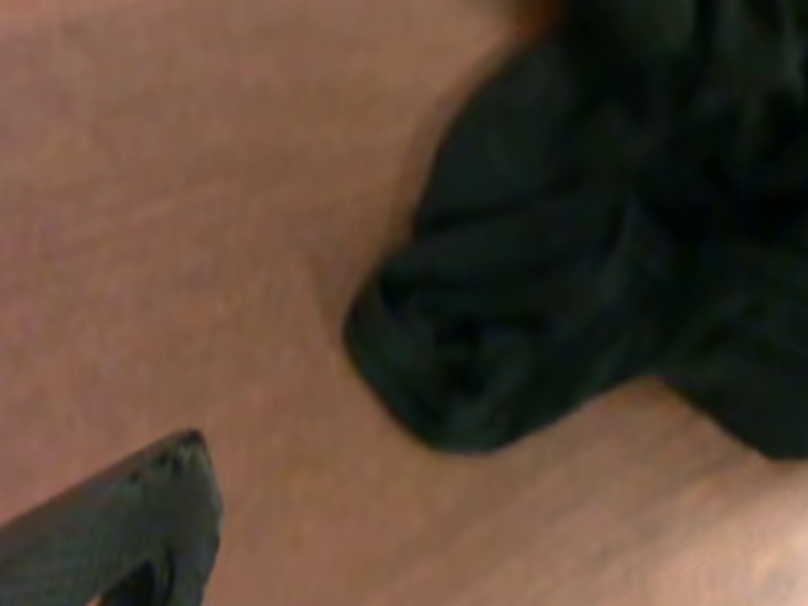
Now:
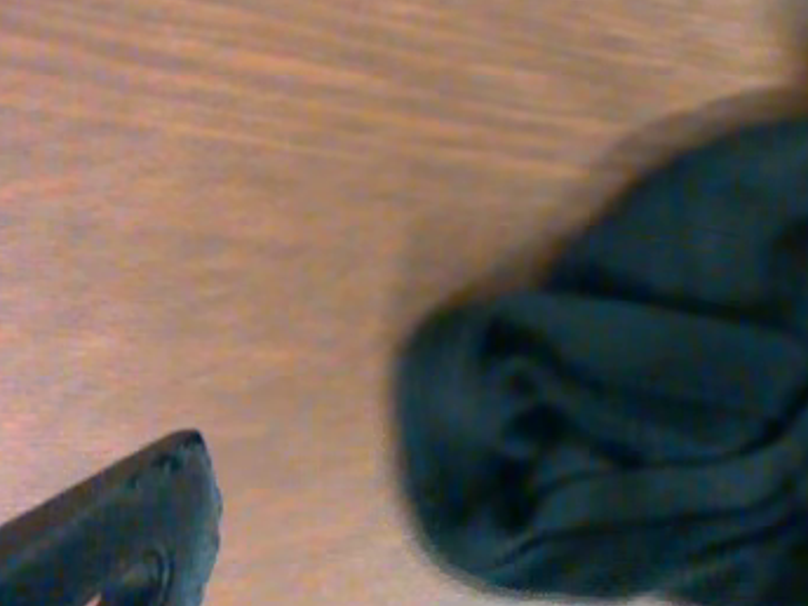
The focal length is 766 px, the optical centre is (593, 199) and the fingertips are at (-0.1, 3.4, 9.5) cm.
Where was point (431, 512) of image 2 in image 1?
[422, 427]
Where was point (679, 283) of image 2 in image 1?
[499, 196]
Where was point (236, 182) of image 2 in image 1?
[175, 295]
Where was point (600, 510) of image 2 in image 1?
[533, 361]
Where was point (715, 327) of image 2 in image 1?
[538, 207]
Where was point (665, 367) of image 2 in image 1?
[517, 250]
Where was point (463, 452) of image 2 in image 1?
[422, 376]
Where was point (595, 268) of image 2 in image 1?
[439, 217]
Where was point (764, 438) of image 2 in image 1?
[603, 254]
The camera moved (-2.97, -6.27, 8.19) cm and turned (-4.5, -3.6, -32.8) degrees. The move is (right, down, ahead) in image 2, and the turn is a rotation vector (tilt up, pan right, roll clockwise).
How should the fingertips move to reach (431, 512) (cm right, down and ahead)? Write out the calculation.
Same point in image 1: (422, 427)
Lens distortion: small
With the camera's turn undone = (422, 427) rotated by (4.5, 3.6, 32.8) degrees = (395, 252)
Parallax in y = 252 - 512 = -260 px
Pixels from centre = 252 - 199 = 53 px
Depth = (focal length * move down - pixels from centre * move ahead) / parallax = (766 * (-6.27) - 53 * 8.19) / (-260) = (-4802.82 - 434.07) / (-260) = -5236.89 / (-260) = 20.1 cm
Right of the camera = (x - centre x) * depth / focal length = (431 - 593) * 20.1 / 766 = -4.3 cm
Down from the camera = (y - centre y) * depth / focal length = (512 - 199) * 20.1 / 766 = 8.2 cm
From the fingertips = (right, down, depth) - fingertips = (-4.3, 8.2, 20.1) - (-0.1, 3.4, 9.5) = (-4.2, 4.8, 10.6) cm
Between the fingers? no
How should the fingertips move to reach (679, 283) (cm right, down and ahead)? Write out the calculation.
Same point in image 1: (499, 196)
Lens distortion: small
With the camera's turn undone = (499, 196) rotated by (4.5, 3.6, 32.8) degrees = (578, 102)
Parallax in y = 102 - 283 = -181 px
Pixels from centre = 102 - 199 = -97 px
Depth = (focal length * move down - pixels from centre * move ahead) / parallax = (766 * (-6.27) - (-97) * 8.19) / (-181) = (-4802.82 - (-794.43)) / (-181) = -4008.39 / (-181) = 22.1 cm
Right of the camera = (x - centre x) * depth / focal length = (679 - 593) * 22.1 / 766 = 2.5 cm
Down from the camera = (y - centre y) * depth / focal length = (283 - 199) * 22.1 / 766 = 2.4 cm
From the fingertips = (right, down, depth) - fingertips = (2.5, 2.4, 22.1) - (-0.1, 3.4, 9.5) = (2.6, -1.0, 12.6) cm
Between the fingers? no
